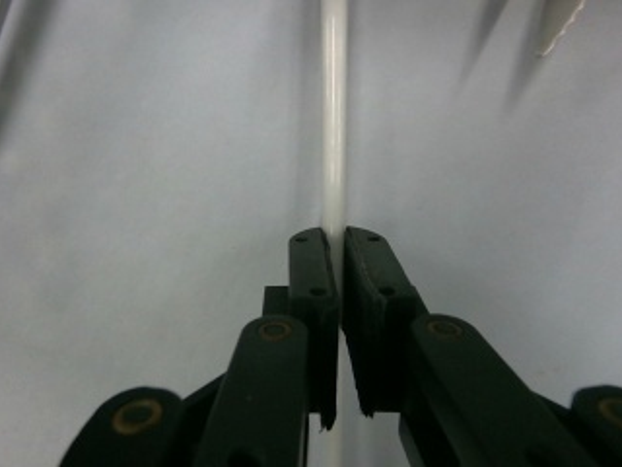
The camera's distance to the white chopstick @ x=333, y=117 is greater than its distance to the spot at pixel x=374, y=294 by 4 centimetres.
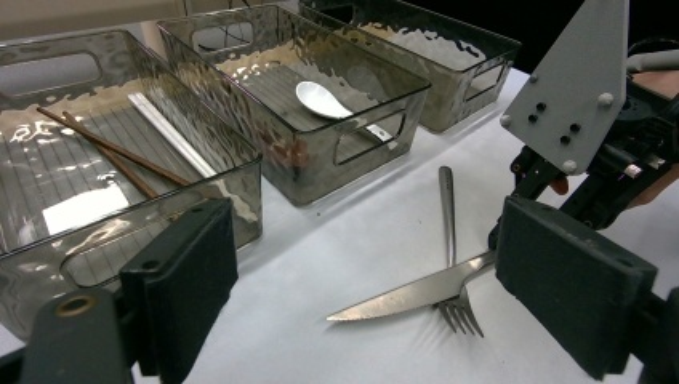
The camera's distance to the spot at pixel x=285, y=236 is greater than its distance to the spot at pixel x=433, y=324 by 4 centimetres.
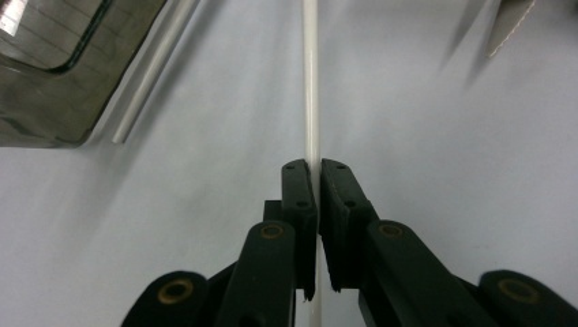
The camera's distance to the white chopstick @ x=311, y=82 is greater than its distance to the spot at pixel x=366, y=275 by 2 centimetres.
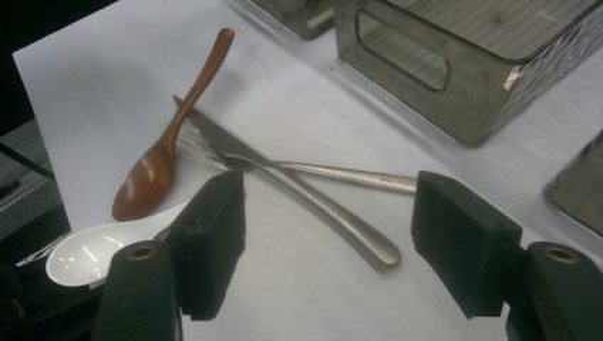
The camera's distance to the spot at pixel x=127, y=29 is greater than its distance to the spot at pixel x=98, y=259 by 17 centimetres.
